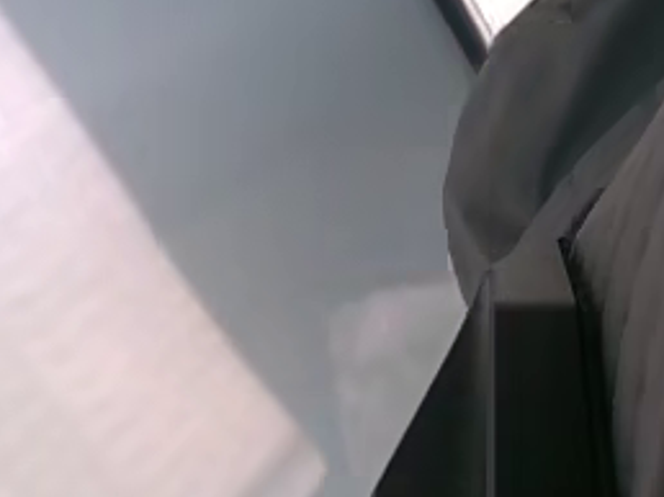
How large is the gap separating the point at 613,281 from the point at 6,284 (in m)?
0.71

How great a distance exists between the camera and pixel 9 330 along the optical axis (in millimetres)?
744

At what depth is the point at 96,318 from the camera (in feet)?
2.52

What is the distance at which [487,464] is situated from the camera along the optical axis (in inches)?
2.77

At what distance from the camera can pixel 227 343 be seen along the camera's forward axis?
802 mm

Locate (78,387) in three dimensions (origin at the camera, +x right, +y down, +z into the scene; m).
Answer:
(-0.176, 0.098, 0.759)

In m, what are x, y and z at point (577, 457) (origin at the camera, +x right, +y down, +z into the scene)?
(0.017, 0.015, 0.070)

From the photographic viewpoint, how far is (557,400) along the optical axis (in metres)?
0.07

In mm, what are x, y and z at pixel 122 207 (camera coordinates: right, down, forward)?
(-153, -32, 784)

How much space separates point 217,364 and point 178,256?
87 millimetres

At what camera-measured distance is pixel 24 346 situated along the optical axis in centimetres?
74.7

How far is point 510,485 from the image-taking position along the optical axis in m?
0.07

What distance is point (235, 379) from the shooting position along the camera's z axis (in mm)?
801

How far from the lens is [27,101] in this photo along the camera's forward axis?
0.77m
